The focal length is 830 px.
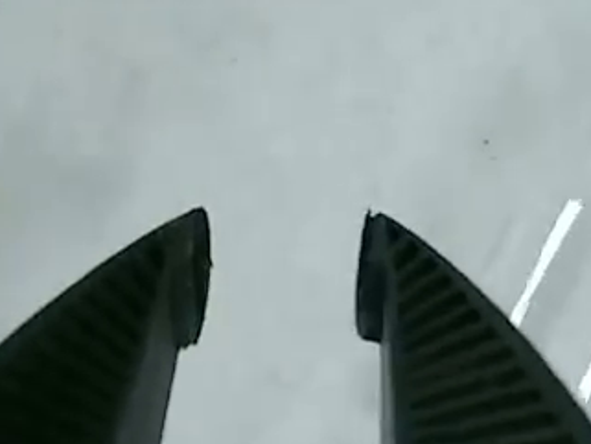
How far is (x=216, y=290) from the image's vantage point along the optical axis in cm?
20.3

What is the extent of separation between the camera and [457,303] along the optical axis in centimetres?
11.3

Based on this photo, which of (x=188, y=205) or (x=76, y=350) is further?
(x=188, y=205)

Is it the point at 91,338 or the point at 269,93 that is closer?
the point at 91,338

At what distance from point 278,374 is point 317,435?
21mm

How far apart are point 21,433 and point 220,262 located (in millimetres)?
110

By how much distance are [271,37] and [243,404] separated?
0.095 meters

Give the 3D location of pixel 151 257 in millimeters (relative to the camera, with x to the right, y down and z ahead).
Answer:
(-21, 5, 124)

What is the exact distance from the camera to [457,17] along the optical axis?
0.177m

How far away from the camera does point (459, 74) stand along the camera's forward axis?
18.3 centimetres

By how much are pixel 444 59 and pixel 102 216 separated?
86 millimetres

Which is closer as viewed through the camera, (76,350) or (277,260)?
(76,350)

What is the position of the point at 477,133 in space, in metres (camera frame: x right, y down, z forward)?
(0.042, -0.020, 0.189)

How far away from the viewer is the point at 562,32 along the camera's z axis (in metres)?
0.180

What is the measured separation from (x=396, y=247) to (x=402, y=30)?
69 millimetres

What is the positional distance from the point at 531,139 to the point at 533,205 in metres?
0.017

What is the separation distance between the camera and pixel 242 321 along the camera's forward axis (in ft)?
0.677

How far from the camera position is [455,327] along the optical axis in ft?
0.356

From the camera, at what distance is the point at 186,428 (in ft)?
0.714

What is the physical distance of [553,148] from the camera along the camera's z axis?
19.2cm

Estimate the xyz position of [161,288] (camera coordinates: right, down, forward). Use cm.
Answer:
(-1.9, 0.9, 11.9)
